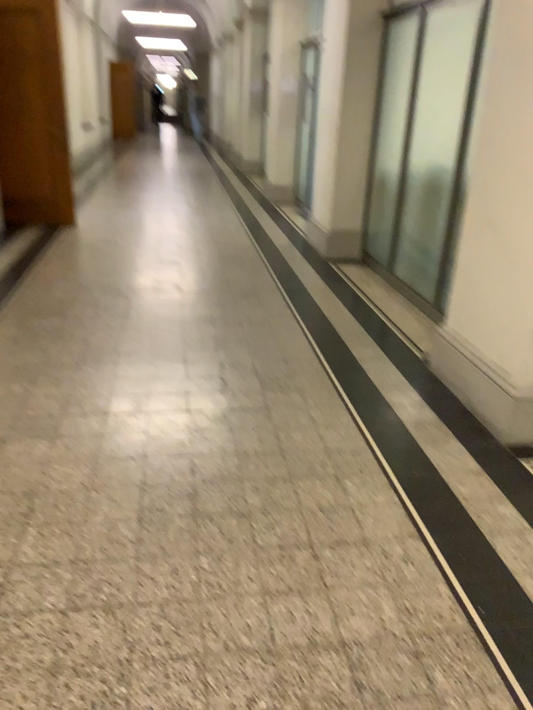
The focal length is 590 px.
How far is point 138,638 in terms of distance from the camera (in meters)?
1.71

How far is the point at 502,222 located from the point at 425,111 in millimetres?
2040

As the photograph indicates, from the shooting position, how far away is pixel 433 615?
1823 millimetres

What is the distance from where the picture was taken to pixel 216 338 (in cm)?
383

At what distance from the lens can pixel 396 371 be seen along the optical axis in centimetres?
349

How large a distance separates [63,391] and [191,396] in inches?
26.2

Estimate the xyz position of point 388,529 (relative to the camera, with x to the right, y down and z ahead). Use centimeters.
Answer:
(45, 65, 218)

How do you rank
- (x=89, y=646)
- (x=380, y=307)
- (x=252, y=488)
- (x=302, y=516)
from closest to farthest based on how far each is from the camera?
(x=89, y=646)
(x=302, y=516)
(x=252, y=488)
(x=380, y=307)

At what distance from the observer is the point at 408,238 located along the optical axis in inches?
188

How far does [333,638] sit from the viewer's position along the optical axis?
1.73 meters

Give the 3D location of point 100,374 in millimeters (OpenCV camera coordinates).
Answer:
(-926, 119, 3273)

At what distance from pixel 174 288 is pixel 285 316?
1.01 metres

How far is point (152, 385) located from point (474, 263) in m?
1.80

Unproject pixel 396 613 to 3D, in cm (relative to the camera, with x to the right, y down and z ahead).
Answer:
(40, 80, 183)

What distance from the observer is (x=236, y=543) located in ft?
6.84

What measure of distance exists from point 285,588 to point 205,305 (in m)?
2.80

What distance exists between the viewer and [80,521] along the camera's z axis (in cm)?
215

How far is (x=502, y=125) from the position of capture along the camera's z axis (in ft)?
9.01

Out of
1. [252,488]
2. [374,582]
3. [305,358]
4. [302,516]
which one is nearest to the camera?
[374,582]

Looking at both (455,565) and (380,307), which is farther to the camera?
(380,307)

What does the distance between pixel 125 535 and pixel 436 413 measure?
1.69 m

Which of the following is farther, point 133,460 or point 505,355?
point 505,355

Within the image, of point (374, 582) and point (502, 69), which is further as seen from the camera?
point (502, 69)
